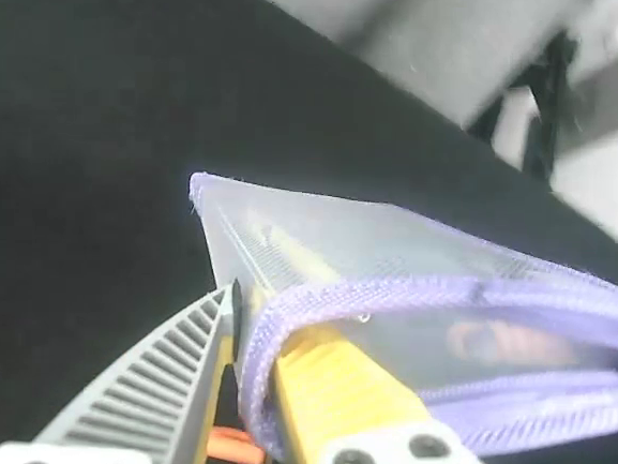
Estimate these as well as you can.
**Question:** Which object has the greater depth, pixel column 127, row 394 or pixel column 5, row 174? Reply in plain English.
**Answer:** Pixel column 5, row 174.

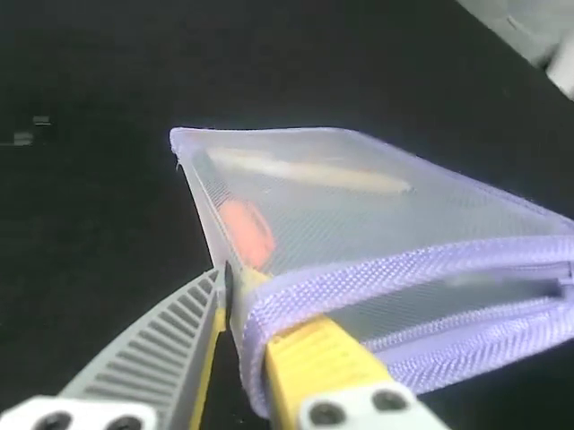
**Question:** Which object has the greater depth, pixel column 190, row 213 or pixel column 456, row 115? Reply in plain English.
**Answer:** Pixel column 456, row 115.

